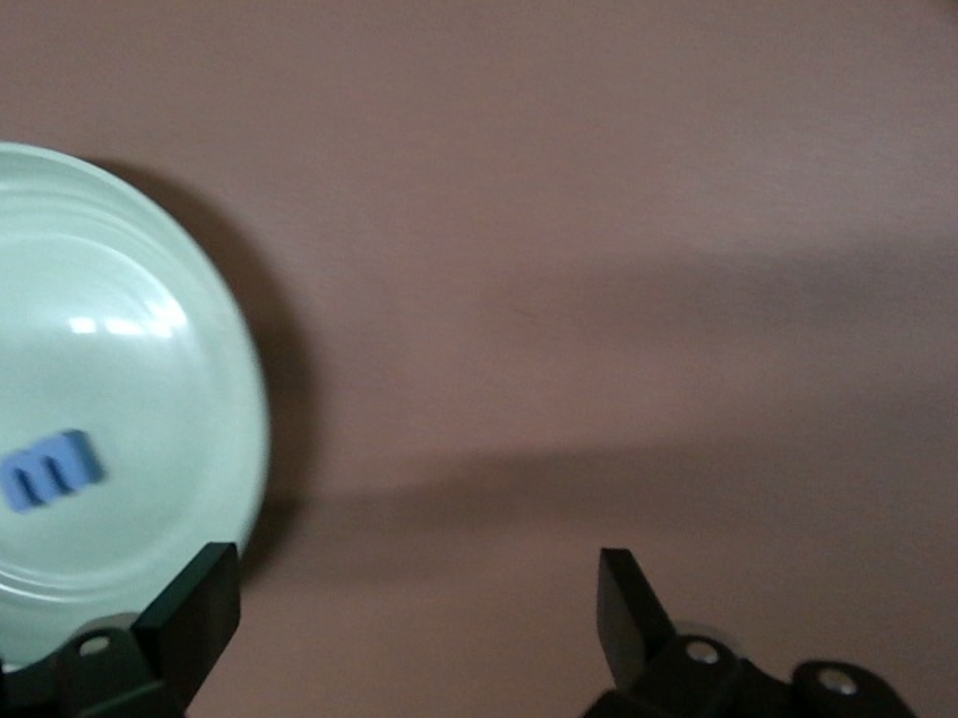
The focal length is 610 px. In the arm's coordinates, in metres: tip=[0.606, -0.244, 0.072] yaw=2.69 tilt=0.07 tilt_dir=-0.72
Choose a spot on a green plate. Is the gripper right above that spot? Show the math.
Green plate: pixel (97, 324)
Going straight down, the gripper lands at: (444, 490)
Gap right in the picture ≈ -0.137 m
Gap up in the picture ≈ 0.067 m
Picture right, in the arm's axes = (cos(yaw), sin(yaw)) = (cos(2.69), sin(2.69)) = (-0.900, 0.436)
Picture up, in the arm's axes = (-sin(yaw), cos(yaw)) = (-0.436, -0.900)
Move = gap right × picture right + gap up × picture up = -0.137 × (-0.900, 0.436) + 0.067 × (-0.436, -0.900) = (0.094, -0.120) m
Target = tip + move = (0.606, -0.244) + (0.094, -0.120) = (0.700, -0.364) m
Distance to move = √(0.094² + (-0.120)²) = 0.152 m
Lined up (within 0.02 m)? 0.152 ≥ 0.02, so no
